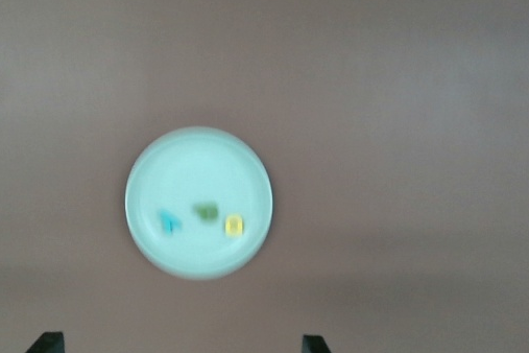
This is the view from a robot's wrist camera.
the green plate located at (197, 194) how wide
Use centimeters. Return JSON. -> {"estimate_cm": 19.7}
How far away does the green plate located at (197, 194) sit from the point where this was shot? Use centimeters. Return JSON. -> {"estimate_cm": 56.0}
